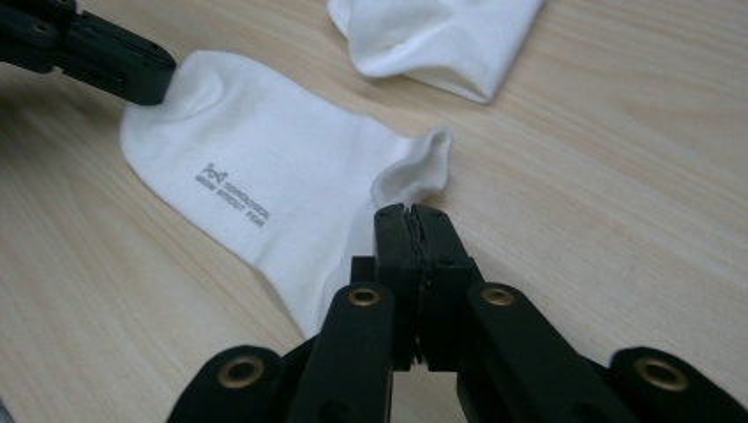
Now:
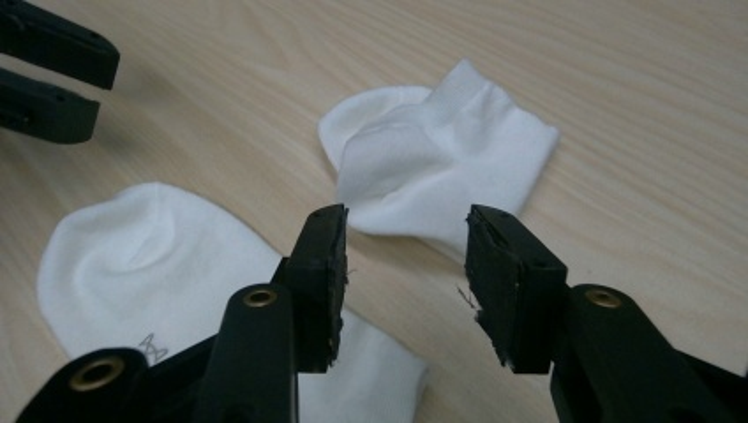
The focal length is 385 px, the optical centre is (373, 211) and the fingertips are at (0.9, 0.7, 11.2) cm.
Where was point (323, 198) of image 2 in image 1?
[338, 65]
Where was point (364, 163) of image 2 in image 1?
[371, 11]
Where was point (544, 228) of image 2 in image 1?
[543, 64]
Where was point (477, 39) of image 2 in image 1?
out of view
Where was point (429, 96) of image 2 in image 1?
out of view
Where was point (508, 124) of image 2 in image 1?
out of view
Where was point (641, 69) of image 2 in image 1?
out of view
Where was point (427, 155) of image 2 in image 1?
[428, 7]
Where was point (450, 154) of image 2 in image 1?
[450, 6]
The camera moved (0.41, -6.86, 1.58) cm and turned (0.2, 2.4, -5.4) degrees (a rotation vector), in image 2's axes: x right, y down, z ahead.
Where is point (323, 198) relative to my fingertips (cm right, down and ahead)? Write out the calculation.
In image 1: (338, 65)
Lens distortion: small
Corrected for the turn = (338, 65) rotated by (-0.2, -2.4, 5.4) degrees = (336, 63)
Shift in y = 63 - 198 = -135 px
Pixels from centre = 63 - 211 = -148 px
Depth = (focal length · move down - pixels from centre · move ahead) / shift = (385 · (-6.86) - (-148) · 1.58) / (-135) = (-2641.1 - (-233.84)) / (-135) = -2407.26 / (-135) = 17.8 cm
Right of the camera = (x - centre x) · depth / focal length = (323 - 373) · 17.8 / 385 = -2.3 cm
Down from the camera = (y - centre y) · depth / focal length = (198 - 211) · 17.8 / 385 = -0.6 cm
From the fingertips = (right, down, depth) - fingertips = (-2.3, -0.6, 17.8) - (0.9, 0.7, 11.2) = (-3.2, -1.3, 6.6) cm
Is that point where the fingertips would close? no
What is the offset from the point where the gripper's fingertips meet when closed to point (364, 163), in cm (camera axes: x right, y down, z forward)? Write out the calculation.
In image 1: (371, 11)
Lens distortion: small
Corrected for the turn = (371, 11) rotated by (-0.2, -2.4, 5.4) degrees = (374, 13)
Shift in y = 13 - 163 = -150 px
Pixels from centre = 13 - 211 = -198 px
Depth = (focal length · move down - pixels from centre · move ahead) / shift = (385 · (-6.86) - (-198) · 1.58) / (-150) = (-2641.1 - (-312.84)) / (-150) = -2328.26 / (-150) = 15.5 cm
Right of the camera = (x - centre x) · depth / focal length = (364 - 373) · 15.5 / 385 = -0.4 cm
Down from the camera = (y - centre y) · depth / focal length = (163 - 211) · 15.5 / 385 = -1.9 cm
From the fingertips = (right, down, depth) - fingertips = (-0.4, -1.9, 15.5) - (0.9, 0.7, 11.2) = (-1.3, -2.6, 4.3) cm
Is that point where the fingertips would close? no
